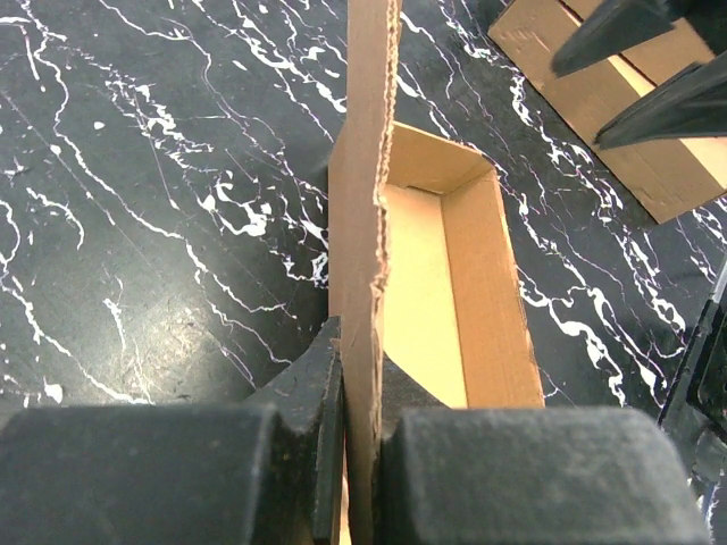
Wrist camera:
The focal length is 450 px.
distance camera the spot at pixel (42,47)
[a] 39 centimetres [b] 25 centimetres [c] 16 centimetres [d] 10 centimetres
[b] 25 centimetres
distance camera the spot at pixel (636,224)
[a] 11 centimetres [b] 22 centimetres [c] 6 centimetres [d] 43 centimetres
[d] 43 centimetres
distance camera the spot at pixel (18,134)
[a] 15 centimetres [b] 23 centimetres
[b] 23 centimetres
distance camera the spot at pixel (255,328)
[a] 49 centimetres [b] 191 centimetres [c] 25 centimetres [d] 97 centimetres
[c] 25 centimetres
distance camera the spot at pixel (477,177)
[a] 14 centimetres [b] 31 centimetres [c] 67 centimetres [d] 6 centimetres
[b] 31 centimetres
distance camera the spot at pixel (686,501)
[a] 3 centimetres [b] 5 centimetres
[a] 3 centimetres
